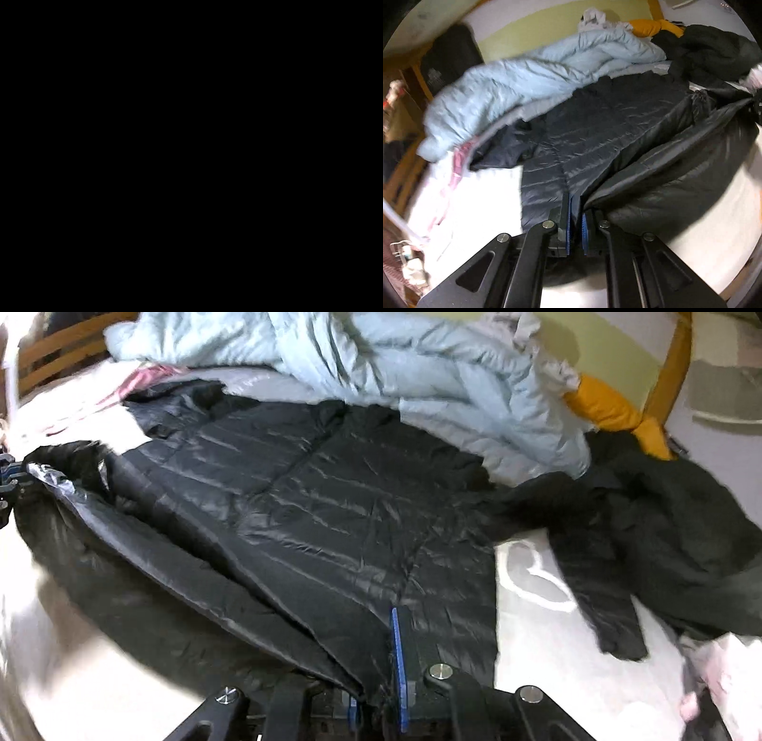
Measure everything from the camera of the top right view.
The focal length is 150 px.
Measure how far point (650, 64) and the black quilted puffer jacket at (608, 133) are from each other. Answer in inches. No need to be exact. Measured in 3D, the distance from point (650, 64) to the black quilted puffer jacket at (608, 133) is 26 inches.
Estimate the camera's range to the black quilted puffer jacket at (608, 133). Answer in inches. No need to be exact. Relative to the camera, the black quilted puffer jacket at (608, 133) sits at a depth of 12 inches.
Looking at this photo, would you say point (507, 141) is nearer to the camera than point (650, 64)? yes
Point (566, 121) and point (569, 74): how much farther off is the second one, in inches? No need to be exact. Subtracting the depth of point (566, 121) from that of point (569, 74) gives 6 inches.
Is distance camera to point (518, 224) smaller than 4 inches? no
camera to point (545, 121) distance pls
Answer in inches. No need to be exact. From the viewpoint of this photo, point (545, 121) is 17 inches away.
